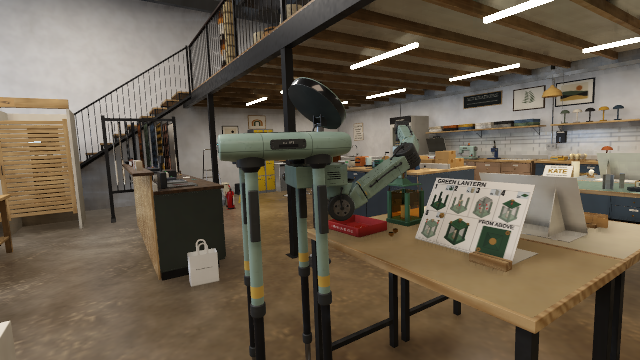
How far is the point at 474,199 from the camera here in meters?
1.32

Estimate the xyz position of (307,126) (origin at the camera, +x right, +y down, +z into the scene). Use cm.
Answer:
(-39.9, -170.9, 1037.6)

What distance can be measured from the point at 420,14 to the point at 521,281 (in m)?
2.93

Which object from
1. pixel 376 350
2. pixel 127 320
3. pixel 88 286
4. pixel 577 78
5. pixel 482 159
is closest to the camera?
pixel 376 350

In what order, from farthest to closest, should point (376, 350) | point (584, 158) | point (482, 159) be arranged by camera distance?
point (482, 159)
point (584, 158)
point (376, 350)

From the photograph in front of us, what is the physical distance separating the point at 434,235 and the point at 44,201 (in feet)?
20.97

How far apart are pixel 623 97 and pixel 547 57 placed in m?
1.27

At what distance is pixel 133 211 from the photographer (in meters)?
7.10

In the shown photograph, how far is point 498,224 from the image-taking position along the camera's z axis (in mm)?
1205

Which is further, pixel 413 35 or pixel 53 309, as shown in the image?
pixel 413 35

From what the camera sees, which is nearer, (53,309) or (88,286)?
(53,309)

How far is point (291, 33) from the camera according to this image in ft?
11.02

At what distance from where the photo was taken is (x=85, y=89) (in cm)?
723.0

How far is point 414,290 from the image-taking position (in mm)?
2828

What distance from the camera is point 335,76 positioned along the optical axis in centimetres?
575.1

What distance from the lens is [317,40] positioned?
3.84m

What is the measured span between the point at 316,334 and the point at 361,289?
122.1 centimetres

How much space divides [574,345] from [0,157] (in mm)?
7301

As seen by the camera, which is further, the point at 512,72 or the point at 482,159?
the point at 482,159

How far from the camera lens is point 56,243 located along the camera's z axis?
475.0cm

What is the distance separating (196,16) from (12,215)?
6.00m

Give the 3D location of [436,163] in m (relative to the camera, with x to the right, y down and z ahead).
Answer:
(1.660, -0.235, 4.628)

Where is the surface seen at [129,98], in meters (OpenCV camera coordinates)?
(-4.514, -1.931, 7.695)
